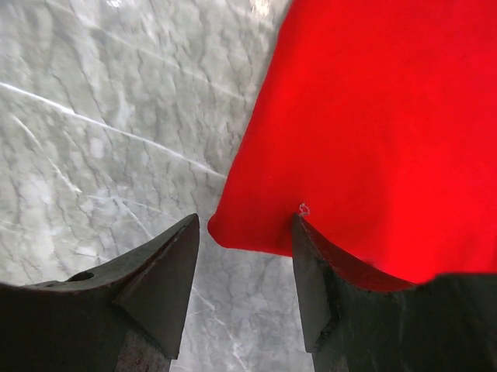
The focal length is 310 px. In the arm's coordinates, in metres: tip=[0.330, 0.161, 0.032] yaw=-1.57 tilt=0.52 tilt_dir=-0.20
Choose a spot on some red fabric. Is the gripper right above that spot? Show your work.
Red fabric: at (371, 131)
Going straight down, the gripper lands at: (242, 210)
Gap right in the image ≈ 0.067 m
Gap up in the image ≈ 0.040 m
Image right, in the arm's axes = (cos(yaw), sin(yaw)) = (cos(-1.57), sin(-1.57)) = (0.001, -1.000)
Image up, in the arm's axes = (-sin(yaw), cos(yaw)) = (1.000, 0.001)
Move = gap right × image right + gap up × image up = 0.067 × (0.001, -1.000) + 0.040 × (1.000, 0.001) = (0.040, -0.067) m
Target = tip + move = (0.330, 0.161) + (0.040, -0.067) = (0.370, 0.094) m
Distance to move = √(0.040² + (-0.067)²) = 0.078 m
Lined up (within 0.02 m)? 0.078 ≥ 0.02, so no
